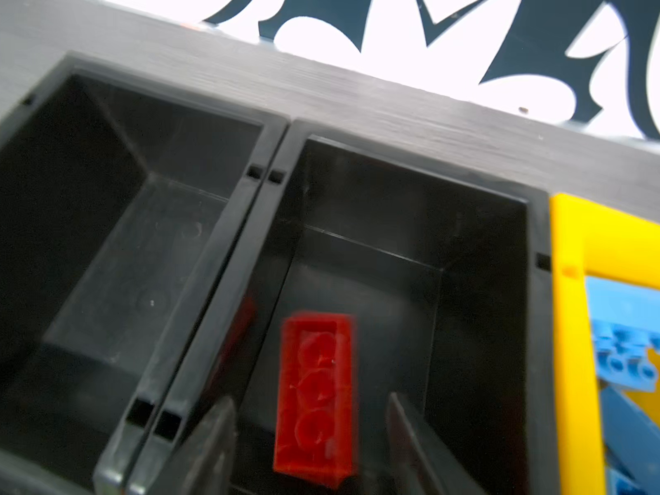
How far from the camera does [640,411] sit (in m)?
0.14

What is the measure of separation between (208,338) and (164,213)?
136 millimetres

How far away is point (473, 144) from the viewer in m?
0.25

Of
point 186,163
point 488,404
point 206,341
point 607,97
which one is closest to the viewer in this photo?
point 206,341

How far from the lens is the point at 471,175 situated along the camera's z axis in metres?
0.13

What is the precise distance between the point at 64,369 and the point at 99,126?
0.426 feet

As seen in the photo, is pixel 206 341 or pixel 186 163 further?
pixel 186 163

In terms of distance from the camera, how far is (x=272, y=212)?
10.8 cm

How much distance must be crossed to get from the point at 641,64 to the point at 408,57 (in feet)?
0.62

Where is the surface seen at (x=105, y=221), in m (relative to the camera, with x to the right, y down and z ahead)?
(-0.146, -0.016, 0.172)

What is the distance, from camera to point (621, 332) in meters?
0.13

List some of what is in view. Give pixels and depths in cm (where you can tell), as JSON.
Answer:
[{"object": "black tray", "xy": [385, 215], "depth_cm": 15.9}, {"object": "red brick", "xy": [317, 394]}, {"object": "yellow bin", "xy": [569, 342], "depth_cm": 10.1}]

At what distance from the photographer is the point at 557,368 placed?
9.7 centimetres

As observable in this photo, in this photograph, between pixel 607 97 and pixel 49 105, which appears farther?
pixel 607 97

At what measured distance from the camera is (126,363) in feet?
0.49

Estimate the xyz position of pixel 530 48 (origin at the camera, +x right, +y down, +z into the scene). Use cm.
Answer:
(17.6, -16.4, 25.7)

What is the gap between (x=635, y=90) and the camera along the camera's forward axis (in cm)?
26.8

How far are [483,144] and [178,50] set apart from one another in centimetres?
30.1
